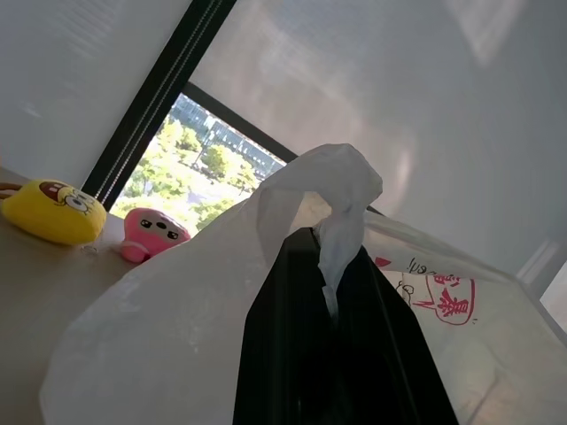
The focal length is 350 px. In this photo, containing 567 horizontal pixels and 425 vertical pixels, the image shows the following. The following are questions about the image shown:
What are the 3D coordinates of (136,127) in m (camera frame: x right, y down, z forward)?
(-0.311, -0.182, 0.739)

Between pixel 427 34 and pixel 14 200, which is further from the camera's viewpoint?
pixel 427 34

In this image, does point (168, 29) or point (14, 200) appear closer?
point (14, 200)

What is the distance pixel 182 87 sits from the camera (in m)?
0.758

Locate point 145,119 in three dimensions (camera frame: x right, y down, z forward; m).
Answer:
(-0.294, -0.200, 0.745)

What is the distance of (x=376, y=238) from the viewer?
0.433 ft

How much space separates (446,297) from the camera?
16.1 centimetres

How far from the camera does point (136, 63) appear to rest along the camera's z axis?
2.252 ft

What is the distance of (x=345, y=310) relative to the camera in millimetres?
65

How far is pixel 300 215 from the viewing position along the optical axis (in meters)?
0.120

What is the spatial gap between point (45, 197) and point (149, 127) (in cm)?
40.2

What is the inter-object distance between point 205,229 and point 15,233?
1.177ft

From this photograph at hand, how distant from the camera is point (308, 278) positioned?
2.68 inches

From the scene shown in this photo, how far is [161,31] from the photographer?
687 mm

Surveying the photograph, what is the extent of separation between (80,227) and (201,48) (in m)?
0.499

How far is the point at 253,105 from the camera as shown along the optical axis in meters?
0.832

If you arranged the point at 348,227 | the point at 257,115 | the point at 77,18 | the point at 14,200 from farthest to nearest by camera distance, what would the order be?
the point at 257,115 → the point at 77,18 → the point at 14,200 → the point at 348,227

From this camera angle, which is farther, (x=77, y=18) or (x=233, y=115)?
(x=233, y=115)

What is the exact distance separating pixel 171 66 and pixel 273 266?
0.759 meters

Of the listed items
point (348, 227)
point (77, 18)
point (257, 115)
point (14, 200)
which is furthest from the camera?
point (257, 115)

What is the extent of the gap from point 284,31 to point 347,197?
80.5 centimetres

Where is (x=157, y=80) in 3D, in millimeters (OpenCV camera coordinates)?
(-262, -278, 724)

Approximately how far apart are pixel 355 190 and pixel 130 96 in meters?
0.741
